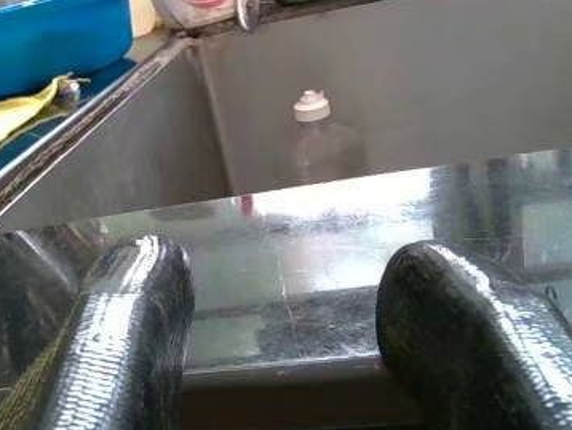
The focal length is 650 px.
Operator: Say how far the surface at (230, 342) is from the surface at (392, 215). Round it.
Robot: Between the surface at (230, 342) and the surface at (392, 215), the distance is 6 cm.
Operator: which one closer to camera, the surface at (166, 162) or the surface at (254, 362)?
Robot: Of the surface at (166, 162) and the surface at (254, 362), the camera is closer to the surface at (254, 362).
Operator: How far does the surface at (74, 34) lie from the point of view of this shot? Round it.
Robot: Along the camera's viewing axis, the surface at (74, 34) is 44 cm out.
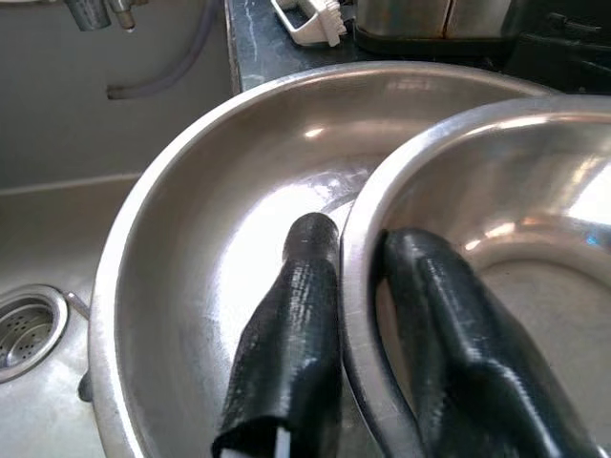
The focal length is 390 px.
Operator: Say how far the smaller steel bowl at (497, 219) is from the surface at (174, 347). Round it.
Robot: Between the smaller steel bowl at (497, 219) and the surface at (174, 347), the distance is 11 cm.
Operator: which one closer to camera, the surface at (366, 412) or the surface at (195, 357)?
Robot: Of the surface at (366, 412) and the surface at (195, 357), the camera is closer to the surface at (366, 412).
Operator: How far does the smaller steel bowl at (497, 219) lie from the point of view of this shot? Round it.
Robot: Along the camera's viewing axis, the smaller steel bowl at (497, 219) is 13 cm out.
